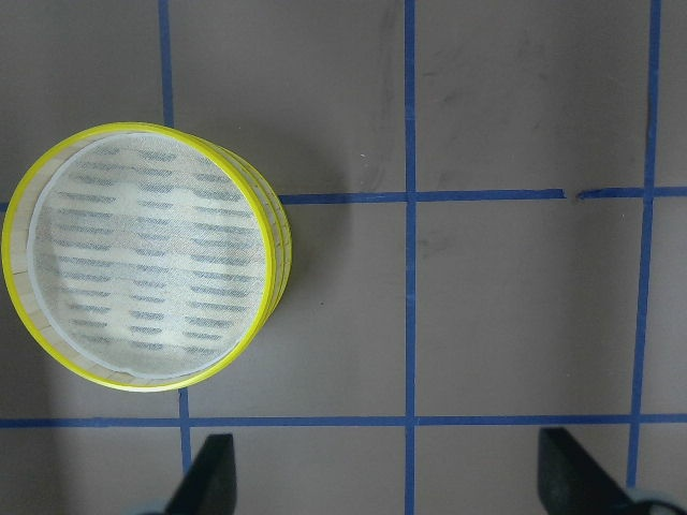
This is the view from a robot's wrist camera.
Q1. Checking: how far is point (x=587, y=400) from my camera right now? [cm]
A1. 52.3 cm or so.

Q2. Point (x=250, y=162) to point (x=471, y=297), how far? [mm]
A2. Roughly 265 mm.

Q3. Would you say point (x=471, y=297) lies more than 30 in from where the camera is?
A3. no

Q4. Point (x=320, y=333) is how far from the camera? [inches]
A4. 20.5 in.

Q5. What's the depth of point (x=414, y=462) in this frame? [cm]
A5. About 53.7 cm from the camera.

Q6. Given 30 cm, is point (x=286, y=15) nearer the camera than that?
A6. no

